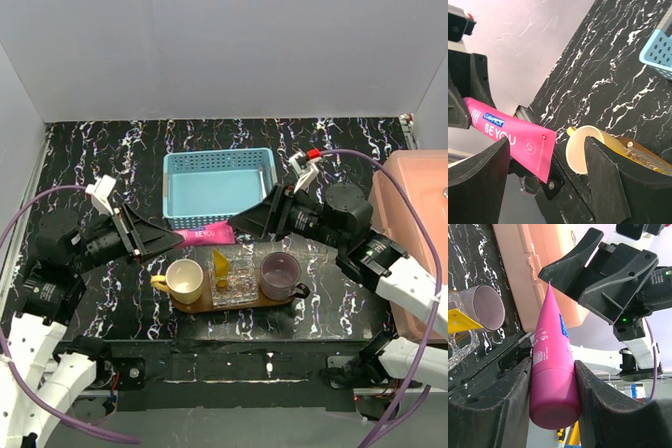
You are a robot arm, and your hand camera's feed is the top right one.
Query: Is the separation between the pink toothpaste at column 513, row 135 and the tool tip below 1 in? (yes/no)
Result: No.
